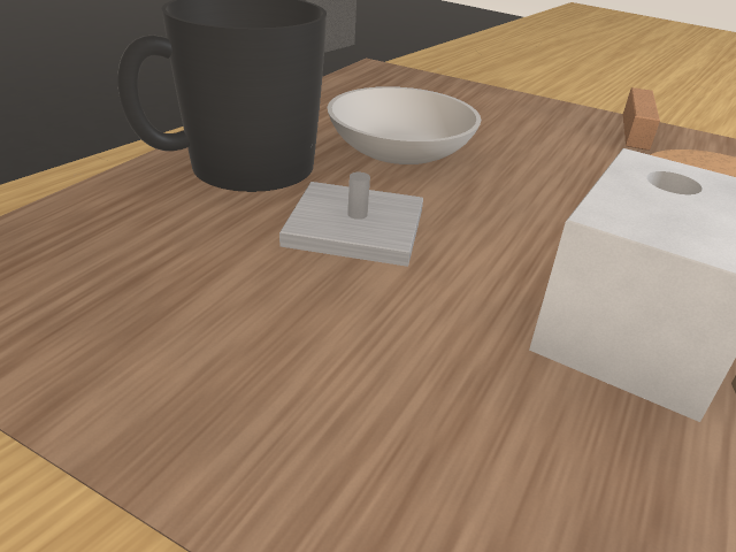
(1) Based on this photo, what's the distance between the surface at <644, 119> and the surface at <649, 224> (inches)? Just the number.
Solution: 9.7
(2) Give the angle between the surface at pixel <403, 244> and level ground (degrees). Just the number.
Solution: 1
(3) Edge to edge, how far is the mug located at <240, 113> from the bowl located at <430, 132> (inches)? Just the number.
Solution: 0.4
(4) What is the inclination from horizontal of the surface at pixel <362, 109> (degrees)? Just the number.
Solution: 53
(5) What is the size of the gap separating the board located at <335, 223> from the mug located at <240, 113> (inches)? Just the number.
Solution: 0.6
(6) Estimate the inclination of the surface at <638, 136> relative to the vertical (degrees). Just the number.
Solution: 0
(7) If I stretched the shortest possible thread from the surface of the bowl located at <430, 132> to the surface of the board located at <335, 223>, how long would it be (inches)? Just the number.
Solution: 1.4
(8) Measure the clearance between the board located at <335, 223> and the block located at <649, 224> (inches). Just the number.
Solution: 2.7
